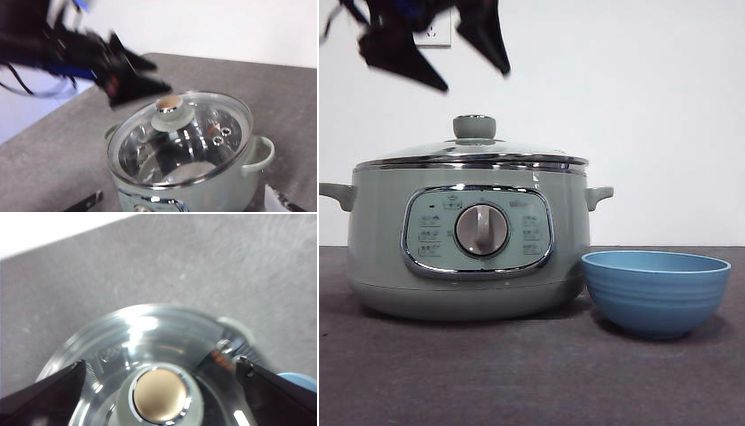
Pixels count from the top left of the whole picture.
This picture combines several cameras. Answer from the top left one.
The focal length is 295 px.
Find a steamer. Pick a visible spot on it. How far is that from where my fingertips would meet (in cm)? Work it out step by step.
Where the fingertips would meet: at (187, 199), depth ≈ 13.4 cm
Steamer: at (214, 196), depth ≈ 40.9 cm
Ahead = object depth − fingertip depth = 40.9 − 13.4 = 27.5 cm
Right of the fingertips ≈ 3.8 cm
Down from the fingertips ≈ 4.9 cm
Total distance = √(ahead² + right² + down²) = √(27.5² + 3.8² + 4.9²) = 28.2 cm
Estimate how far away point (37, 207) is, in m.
0.598
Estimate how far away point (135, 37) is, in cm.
112.8
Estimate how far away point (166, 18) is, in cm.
99.1
